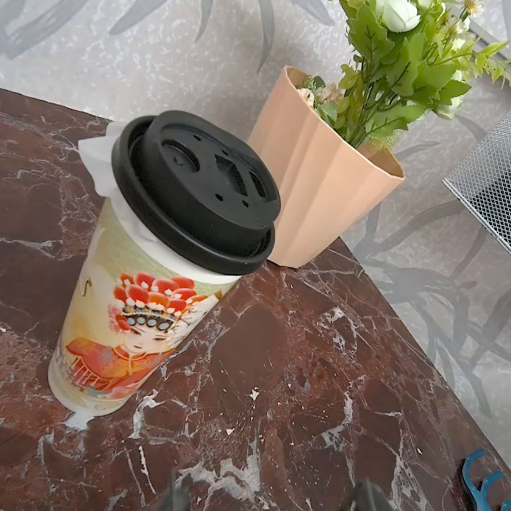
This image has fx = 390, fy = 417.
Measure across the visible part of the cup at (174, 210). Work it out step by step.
Real span ≈ 14.2 cm
Opposite edges: (153, 371), (187, 113)
Span in pixels = sqrt((187 - 153)^2 + (371 - 113)^2) = 260 px
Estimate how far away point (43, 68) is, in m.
0.459
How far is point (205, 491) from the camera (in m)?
0.286
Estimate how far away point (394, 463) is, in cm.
43.5
